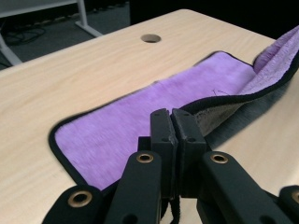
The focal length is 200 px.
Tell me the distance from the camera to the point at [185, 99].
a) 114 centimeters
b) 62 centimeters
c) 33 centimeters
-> c
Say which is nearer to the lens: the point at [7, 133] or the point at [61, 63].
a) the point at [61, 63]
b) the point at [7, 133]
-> b
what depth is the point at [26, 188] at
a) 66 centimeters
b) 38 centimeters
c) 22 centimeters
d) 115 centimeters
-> c
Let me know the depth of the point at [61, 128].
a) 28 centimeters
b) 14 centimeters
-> a
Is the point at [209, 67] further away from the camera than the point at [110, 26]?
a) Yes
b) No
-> b
